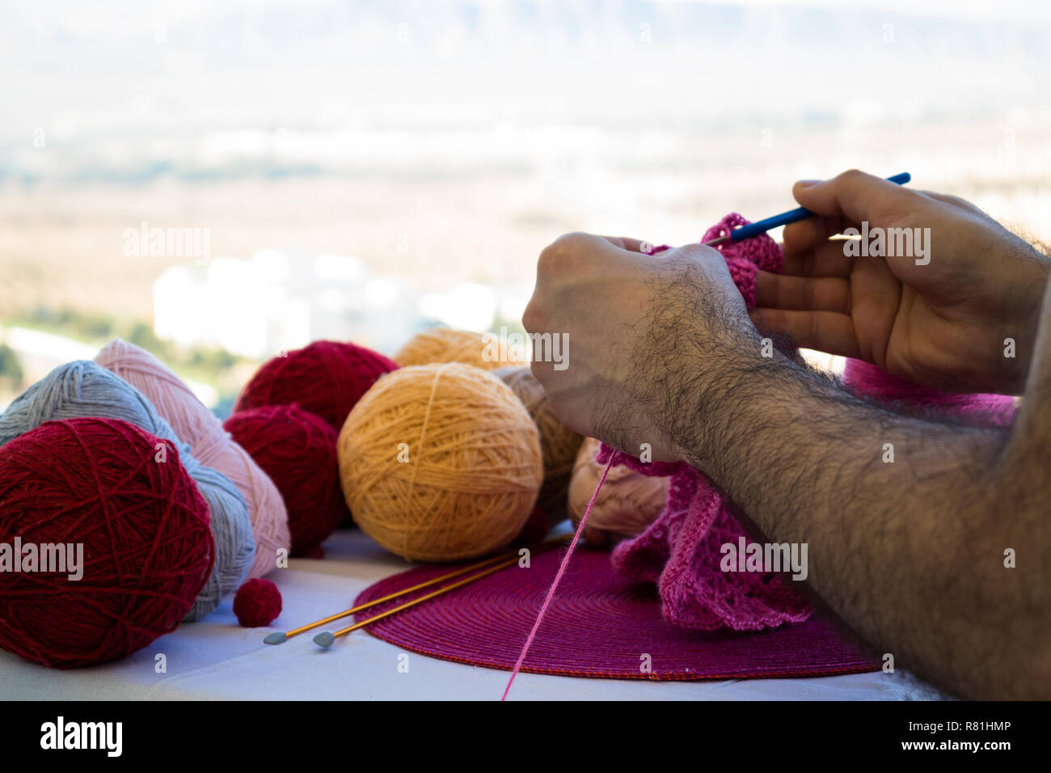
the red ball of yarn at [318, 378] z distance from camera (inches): 40.1
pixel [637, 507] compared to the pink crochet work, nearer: pink crochet work
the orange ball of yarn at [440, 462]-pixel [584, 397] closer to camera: pixel [584, 397]
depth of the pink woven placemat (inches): 30.5
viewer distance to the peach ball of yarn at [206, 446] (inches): 33.5
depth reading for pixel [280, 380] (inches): 40.0
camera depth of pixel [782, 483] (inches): 23.4
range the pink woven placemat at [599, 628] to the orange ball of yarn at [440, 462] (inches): 6.8
